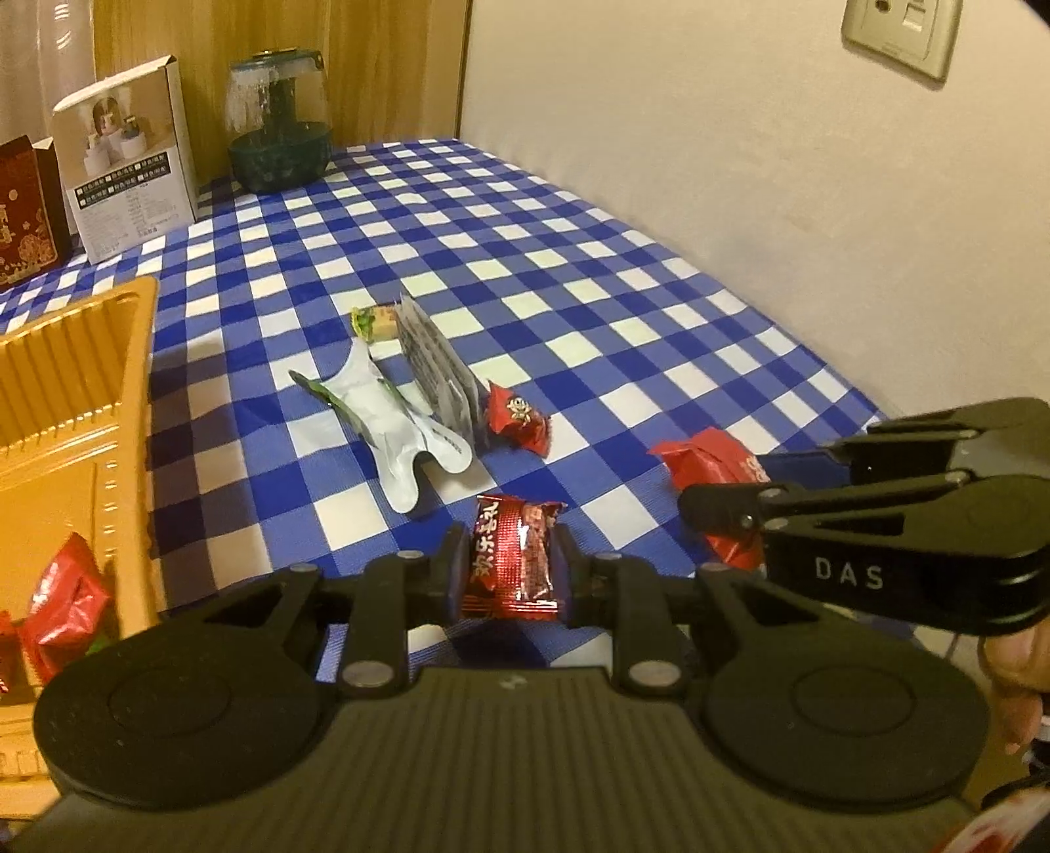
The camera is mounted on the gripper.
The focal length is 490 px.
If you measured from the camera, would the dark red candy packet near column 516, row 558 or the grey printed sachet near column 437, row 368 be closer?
the dark red candy packet
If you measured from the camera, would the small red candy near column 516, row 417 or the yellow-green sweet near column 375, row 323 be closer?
the small red candy
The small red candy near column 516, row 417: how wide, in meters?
0.022 m
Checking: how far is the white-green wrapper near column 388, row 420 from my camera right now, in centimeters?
22.0 cm
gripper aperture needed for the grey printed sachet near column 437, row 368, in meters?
0.022 m
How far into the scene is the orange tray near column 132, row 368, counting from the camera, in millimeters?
170 mm
